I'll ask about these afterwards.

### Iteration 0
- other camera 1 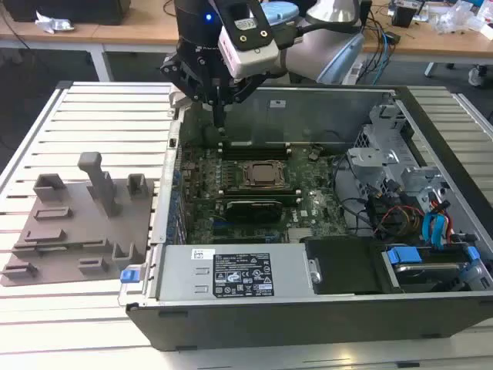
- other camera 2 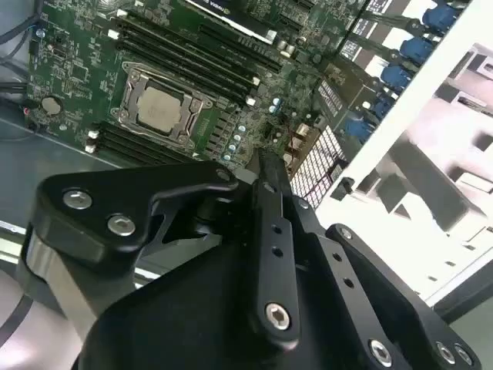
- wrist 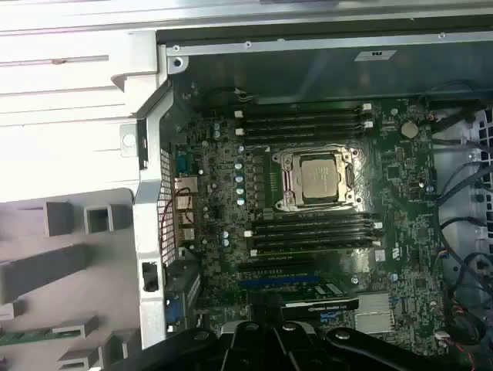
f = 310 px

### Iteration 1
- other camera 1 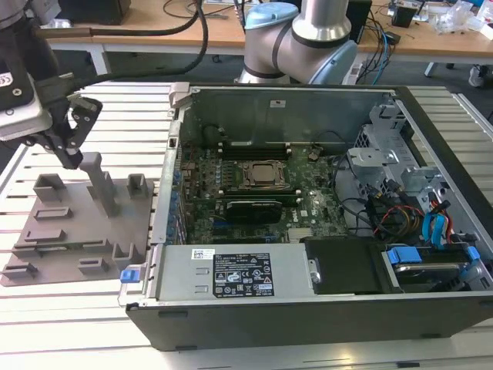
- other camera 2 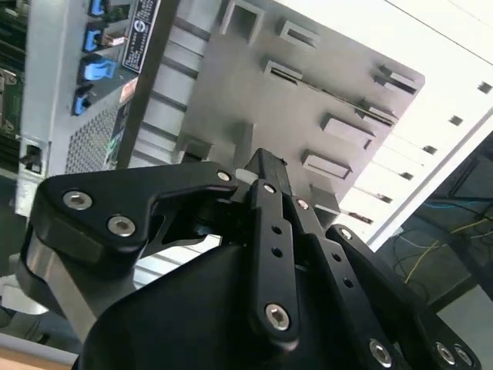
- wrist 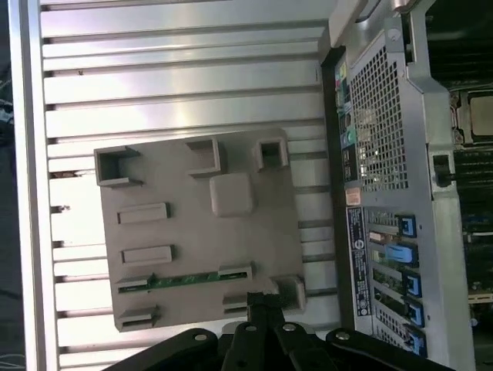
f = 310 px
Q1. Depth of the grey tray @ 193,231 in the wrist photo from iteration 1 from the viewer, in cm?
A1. 34.2 cm

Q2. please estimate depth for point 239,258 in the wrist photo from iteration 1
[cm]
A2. 34.3 cm

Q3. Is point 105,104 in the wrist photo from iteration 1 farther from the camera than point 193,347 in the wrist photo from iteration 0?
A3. yes

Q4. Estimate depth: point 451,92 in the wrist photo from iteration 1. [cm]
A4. 34.0 cm

